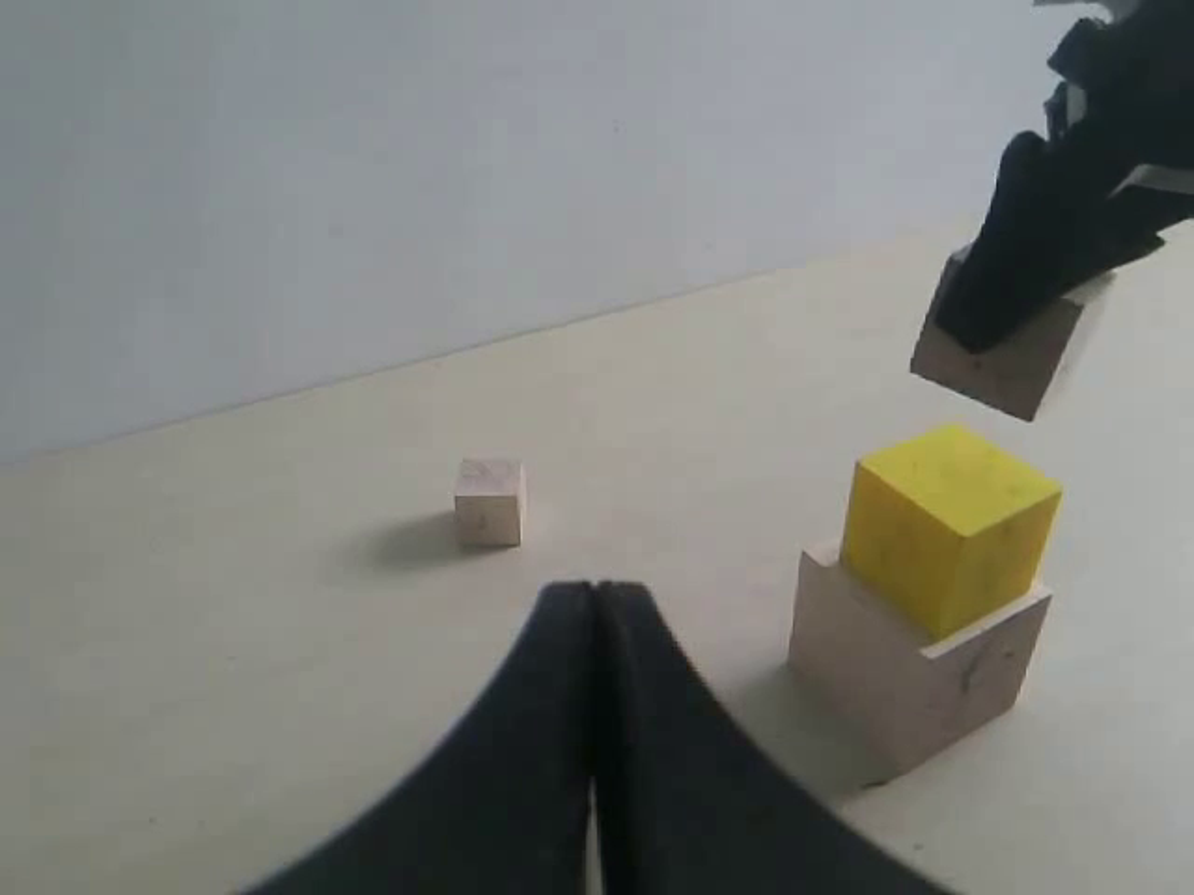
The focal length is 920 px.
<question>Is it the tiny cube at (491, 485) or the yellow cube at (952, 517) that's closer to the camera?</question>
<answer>The yellow cube</answer>
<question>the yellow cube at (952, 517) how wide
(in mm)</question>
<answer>Approx. 87 mm</answer>
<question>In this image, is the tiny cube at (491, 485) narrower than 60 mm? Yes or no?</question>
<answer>Yes</answer>
